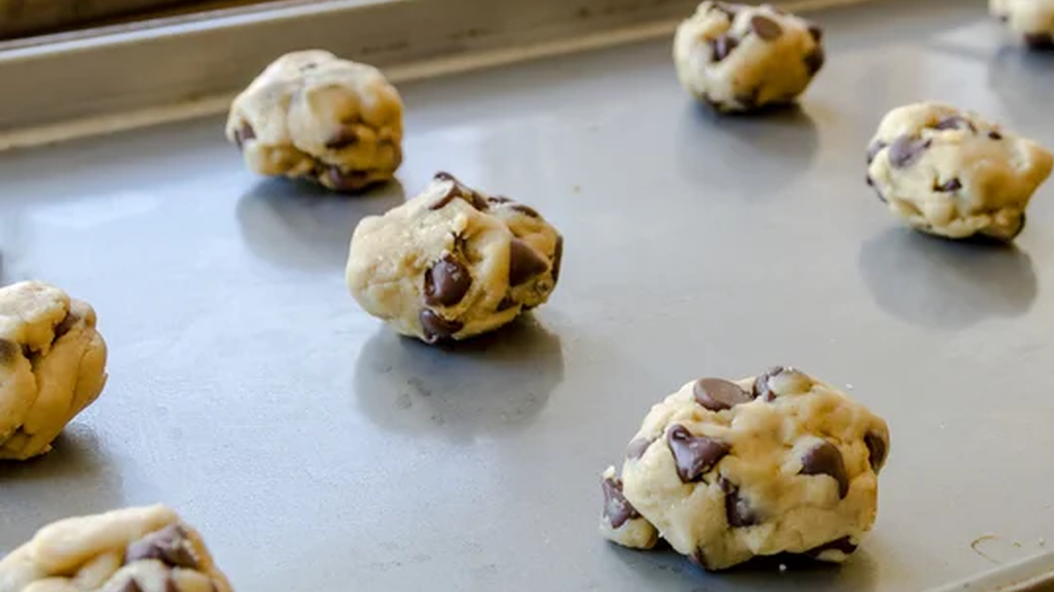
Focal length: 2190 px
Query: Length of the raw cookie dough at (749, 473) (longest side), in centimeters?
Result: 4.6
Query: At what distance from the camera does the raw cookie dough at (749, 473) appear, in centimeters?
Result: 35.1
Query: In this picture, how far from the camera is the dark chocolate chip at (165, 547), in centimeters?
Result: 31.4
